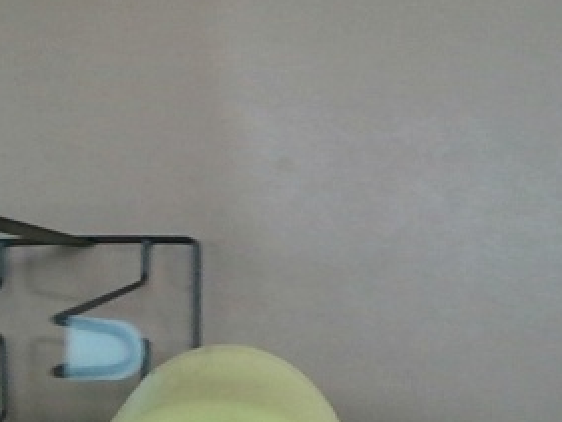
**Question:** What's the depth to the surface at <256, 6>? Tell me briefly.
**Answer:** Roughly 0.416 meters from the viewpoint.

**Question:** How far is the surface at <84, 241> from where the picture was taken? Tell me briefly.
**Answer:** Estimated at 0.397 meters.

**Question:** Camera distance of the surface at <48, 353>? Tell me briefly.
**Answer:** Estimated at 0.402 meters.

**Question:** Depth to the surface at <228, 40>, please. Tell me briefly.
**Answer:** Roughly 0.415 meters.

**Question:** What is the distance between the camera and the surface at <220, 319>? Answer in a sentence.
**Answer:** It's about 0.397 meters away.

